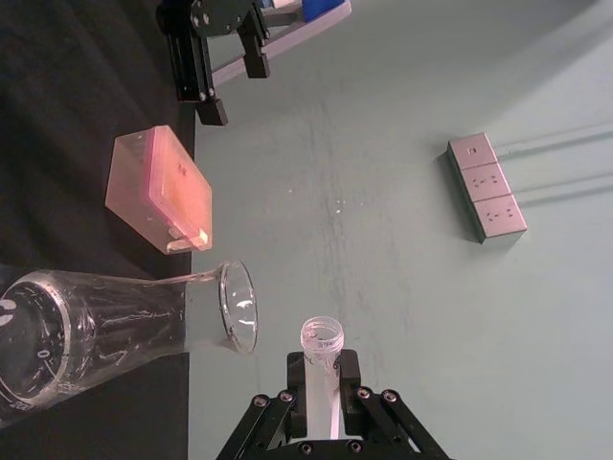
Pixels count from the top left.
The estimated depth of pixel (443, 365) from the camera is 696 millimetres.
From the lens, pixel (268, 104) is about 1046 millimetres away.
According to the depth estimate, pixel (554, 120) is 877 millimetres from the camera.
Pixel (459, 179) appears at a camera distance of 836 millimetres.
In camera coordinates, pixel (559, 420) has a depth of 629 millimetres.
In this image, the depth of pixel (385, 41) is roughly 1075 millimetres.
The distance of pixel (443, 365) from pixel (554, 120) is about 632 millimetres.
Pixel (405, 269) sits 788 millimetres from the camera.
